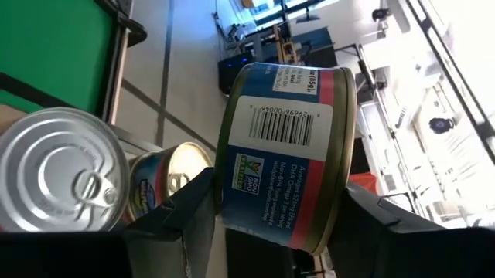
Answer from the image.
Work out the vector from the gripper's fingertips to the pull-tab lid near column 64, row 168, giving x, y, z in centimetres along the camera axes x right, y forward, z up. (-11.5, 3.6, 0.0)
